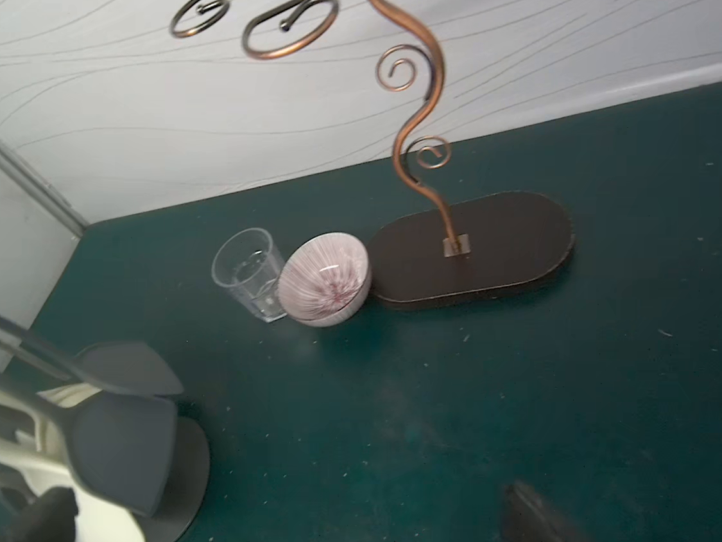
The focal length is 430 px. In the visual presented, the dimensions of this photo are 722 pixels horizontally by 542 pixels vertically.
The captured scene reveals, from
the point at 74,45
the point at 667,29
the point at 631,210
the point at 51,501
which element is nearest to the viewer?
the point at 51,501

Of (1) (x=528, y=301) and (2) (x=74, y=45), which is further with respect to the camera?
(2) (x=74, y=45)

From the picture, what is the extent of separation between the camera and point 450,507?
373mm

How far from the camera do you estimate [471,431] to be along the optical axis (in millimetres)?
402

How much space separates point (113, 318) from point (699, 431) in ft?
2.32

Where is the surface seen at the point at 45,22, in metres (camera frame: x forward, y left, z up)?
(0.558, 0.464, 0.343)

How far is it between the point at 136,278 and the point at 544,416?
624mm

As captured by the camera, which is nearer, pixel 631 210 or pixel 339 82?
pixel 631 210

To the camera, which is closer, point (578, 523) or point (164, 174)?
point (578, 523)

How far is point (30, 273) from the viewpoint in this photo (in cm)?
77.8

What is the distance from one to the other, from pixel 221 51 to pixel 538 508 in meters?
0.64

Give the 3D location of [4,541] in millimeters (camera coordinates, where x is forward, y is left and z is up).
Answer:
(65, 61, -44)

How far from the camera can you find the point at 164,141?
710mm

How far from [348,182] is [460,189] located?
168 millimetres

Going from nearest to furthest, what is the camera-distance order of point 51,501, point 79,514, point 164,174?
point 51,501
point 79,514
point 164,174

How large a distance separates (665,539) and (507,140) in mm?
418

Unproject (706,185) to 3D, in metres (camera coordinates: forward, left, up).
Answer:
(0.474, -0.318, 0.076)

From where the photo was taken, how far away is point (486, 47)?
0.57 m

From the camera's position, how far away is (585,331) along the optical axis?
42.5 centimetres

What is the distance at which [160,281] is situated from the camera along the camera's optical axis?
0.67 m

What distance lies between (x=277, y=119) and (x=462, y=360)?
44.0cm

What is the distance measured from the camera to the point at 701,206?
465 millimetres

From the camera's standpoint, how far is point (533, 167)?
557 millimetres
